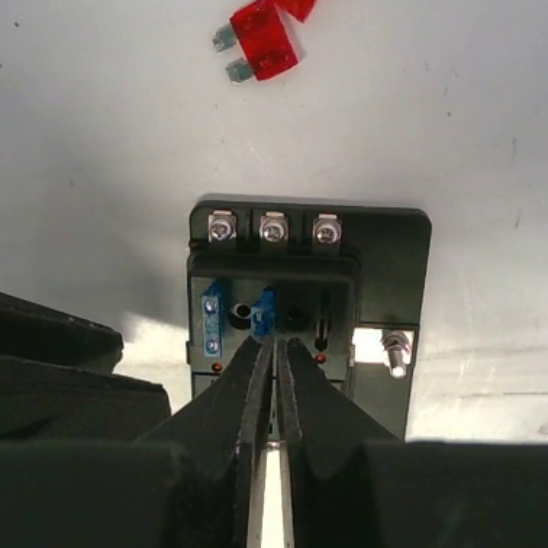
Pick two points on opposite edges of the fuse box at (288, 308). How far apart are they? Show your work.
True size ≈ 7.1 cm
Edge pixels: (187, 298), (419, 323)
Size in the image = √((419 - 187)² + (323 - 298)²) = 233 px
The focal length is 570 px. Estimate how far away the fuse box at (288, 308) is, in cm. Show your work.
Depth = focal length × true size / size in the image = 570 × 7.1 / 233 = 17.4 cm
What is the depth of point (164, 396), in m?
0.16
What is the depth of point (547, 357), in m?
0.18
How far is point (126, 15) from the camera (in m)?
0.15
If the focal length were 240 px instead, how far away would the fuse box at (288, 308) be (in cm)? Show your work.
Depth = focal length × true size / size in the image = 240 × 7.1 / 233 = 7.3 cm
